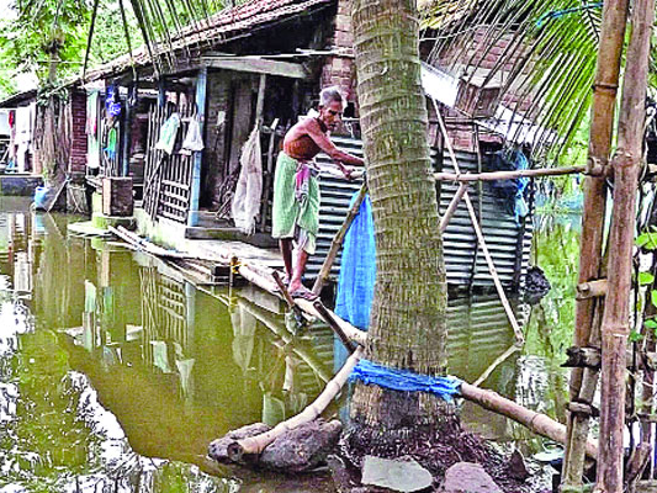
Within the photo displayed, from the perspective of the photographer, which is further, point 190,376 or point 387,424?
point 190,376

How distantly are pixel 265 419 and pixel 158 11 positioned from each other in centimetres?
325

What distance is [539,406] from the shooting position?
5485mm

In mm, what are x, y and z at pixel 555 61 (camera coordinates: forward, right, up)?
(3799, 1078, 882)

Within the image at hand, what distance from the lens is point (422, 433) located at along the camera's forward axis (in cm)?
413

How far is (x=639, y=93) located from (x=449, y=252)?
21.6 feet

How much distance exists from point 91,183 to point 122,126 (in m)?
2.34

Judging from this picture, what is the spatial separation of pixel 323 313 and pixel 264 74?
521 centimetres

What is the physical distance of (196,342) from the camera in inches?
269

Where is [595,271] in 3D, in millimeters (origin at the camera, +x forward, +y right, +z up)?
(2781, 930, -88)

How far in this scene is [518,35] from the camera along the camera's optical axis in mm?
3632

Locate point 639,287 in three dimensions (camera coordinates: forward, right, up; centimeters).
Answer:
(274, 106, -14)

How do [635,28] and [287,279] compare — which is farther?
[287,279]

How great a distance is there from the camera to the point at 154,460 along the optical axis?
423 centimetres

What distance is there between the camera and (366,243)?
6334 mm

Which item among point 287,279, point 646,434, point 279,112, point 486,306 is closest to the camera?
point 646,434

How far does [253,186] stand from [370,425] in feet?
20.3

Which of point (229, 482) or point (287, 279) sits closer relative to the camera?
point (229, 482)

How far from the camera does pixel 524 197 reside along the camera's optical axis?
935cm

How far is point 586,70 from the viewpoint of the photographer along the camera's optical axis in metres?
3.71

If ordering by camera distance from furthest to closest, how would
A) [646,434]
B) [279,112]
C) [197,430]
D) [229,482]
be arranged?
[279,112] > [197,430] > [229,482] > [646,434]

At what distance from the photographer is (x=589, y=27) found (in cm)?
358

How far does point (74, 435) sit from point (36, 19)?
2.69 metres
